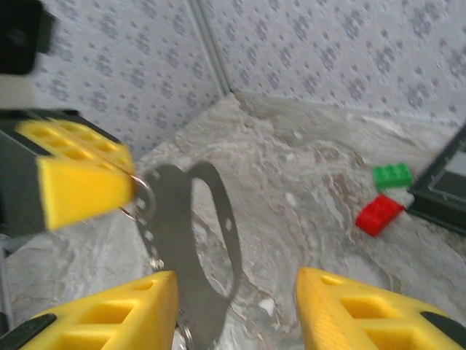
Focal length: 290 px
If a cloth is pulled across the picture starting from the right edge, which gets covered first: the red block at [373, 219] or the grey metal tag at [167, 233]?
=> the red block
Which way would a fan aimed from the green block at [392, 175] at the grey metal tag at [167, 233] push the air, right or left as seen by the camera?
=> left
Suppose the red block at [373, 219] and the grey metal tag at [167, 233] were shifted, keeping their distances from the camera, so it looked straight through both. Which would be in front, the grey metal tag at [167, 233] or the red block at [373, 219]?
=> the grey metal tag
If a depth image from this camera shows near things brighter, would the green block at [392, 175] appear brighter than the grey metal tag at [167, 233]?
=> no
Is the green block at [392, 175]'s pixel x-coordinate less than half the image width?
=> no
